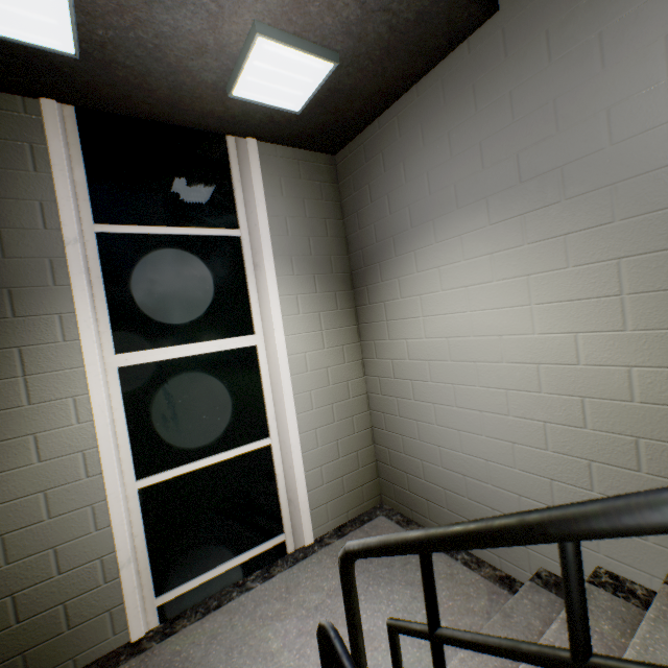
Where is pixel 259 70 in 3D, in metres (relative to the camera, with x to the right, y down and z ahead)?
(-0.43, -1.51, 1.92)

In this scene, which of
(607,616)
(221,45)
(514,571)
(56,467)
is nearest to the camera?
(607,616)

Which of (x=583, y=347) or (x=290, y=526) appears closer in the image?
(x=583, y=347)

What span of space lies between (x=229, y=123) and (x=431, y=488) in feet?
10.5

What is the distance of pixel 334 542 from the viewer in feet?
9.10

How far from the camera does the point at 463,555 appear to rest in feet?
7.97

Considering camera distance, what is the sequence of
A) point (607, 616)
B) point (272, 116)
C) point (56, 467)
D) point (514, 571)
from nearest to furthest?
point (607, 616), point (56, 467), point (514, 571), point (272, 116)

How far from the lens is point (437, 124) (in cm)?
220

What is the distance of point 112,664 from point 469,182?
3.59 meters

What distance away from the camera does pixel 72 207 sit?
6.63 feet

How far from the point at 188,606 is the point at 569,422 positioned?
9.44ft

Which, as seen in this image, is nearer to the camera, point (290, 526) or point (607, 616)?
point (607, 616)

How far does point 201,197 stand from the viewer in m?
2.64

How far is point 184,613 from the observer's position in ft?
7.41

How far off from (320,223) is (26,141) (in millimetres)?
1988

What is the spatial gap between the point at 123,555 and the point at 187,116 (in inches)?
114

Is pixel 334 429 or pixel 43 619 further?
pixel 334 429

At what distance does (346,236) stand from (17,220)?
7.58 ft

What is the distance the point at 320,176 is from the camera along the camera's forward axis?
9.97 ft

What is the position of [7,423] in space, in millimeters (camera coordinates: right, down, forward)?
(-1800, 492, 1843)

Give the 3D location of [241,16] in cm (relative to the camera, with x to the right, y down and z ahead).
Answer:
(-45, -155, 163)

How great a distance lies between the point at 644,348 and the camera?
149 cm

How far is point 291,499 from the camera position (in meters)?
2.85
